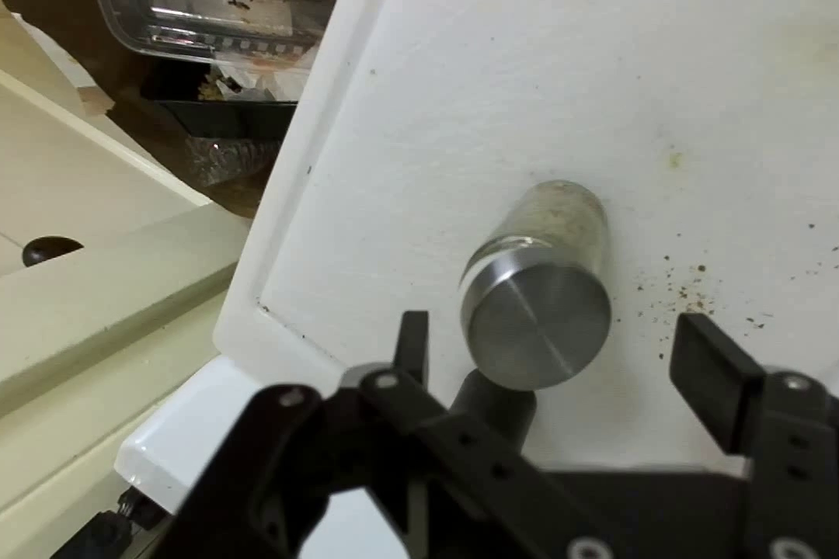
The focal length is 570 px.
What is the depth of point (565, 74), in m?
0.230
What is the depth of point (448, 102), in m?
0.251
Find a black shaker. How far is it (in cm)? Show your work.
Pixel: (496, 404)
Opposite edges: (460, 389), (529, 424)
Size in the image = √((529 - 460)² + (424 - 389)²) = 77 px
Actual size ≈ 3.8 cm
Depth = focal length · actual size / size in the image = 570 · 3.8 / 77 = 28.1 cm
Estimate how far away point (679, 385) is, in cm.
15.9
